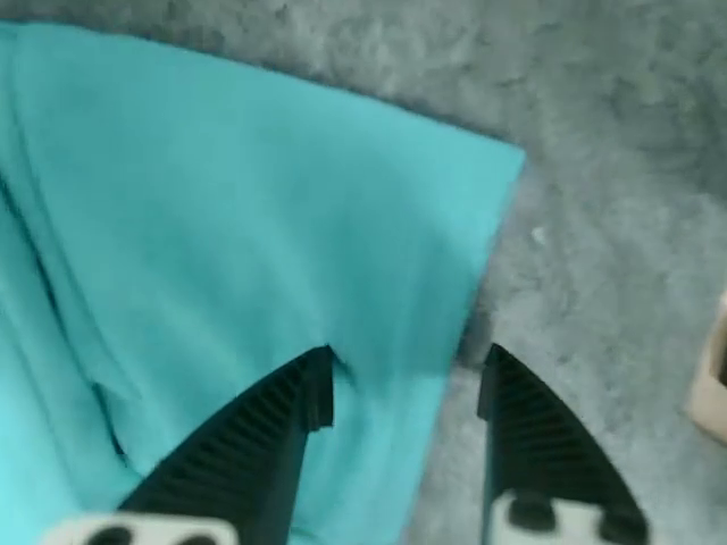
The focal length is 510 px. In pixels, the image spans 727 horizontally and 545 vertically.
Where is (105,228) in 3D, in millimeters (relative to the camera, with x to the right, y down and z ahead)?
(-59, -10, 118)

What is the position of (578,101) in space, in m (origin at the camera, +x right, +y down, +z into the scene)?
(0.046, -0.036, 0.108)

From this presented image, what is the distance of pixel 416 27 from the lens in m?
0.104

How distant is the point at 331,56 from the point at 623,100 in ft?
0.201

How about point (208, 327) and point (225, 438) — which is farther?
point (208, 327)

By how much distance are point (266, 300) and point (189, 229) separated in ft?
0.078

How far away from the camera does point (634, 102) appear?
10.7 centimetres

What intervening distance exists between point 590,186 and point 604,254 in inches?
0.65

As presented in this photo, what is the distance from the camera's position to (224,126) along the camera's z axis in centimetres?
11.1

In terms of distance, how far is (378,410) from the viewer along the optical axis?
12.9cm

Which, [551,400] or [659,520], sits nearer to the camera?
[551,400]

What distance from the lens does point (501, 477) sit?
8.3cm

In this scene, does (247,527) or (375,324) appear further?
(375,324)

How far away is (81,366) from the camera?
0.431ft

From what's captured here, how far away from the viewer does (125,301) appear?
0.124m

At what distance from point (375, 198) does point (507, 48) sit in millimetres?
41

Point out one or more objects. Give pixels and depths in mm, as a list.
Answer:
- teal cloth (226, 226): 117 mm

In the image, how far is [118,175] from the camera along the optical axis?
0.373 feet
